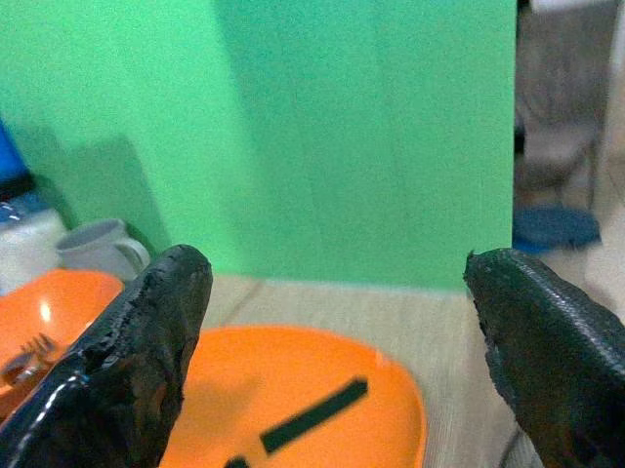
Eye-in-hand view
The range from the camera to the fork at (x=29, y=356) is 14.6 inches.
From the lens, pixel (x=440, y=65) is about 10.8 inches away.
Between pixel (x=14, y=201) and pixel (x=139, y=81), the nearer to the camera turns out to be pixel (x=139, y=81).
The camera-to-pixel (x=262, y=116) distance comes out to 14.0 inches.
